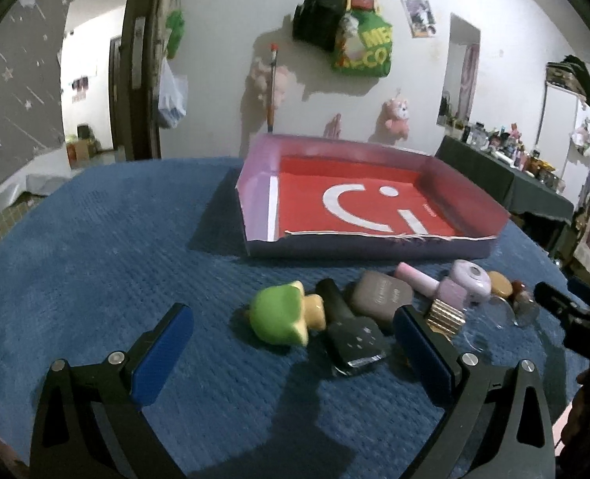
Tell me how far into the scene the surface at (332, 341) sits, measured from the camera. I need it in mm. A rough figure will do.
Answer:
137 mm.
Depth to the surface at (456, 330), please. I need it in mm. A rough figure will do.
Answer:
143 mm.
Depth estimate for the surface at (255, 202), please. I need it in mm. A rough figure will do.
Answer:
302 mm.
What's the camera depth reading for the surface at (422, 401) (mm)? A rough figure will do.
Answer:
116 mm.
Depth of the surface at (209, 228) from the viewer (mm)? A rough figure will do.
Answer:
250 mm.
